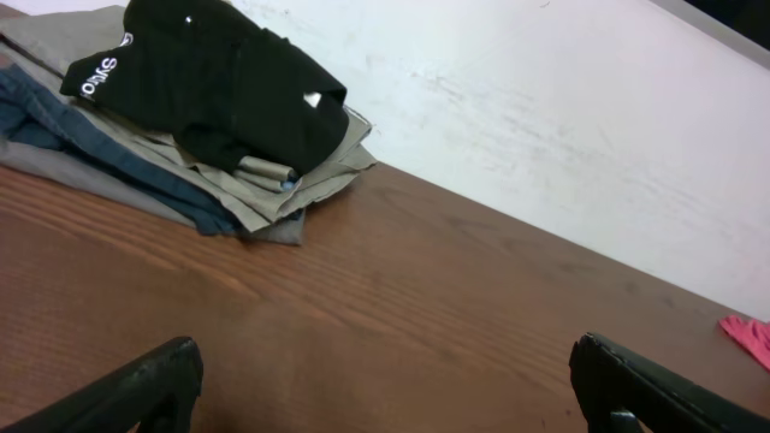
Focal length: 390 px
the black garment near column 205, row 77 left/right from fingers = 15.4 centimetres left
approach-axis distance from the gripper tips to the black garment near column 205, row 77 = 27.5 centimetres
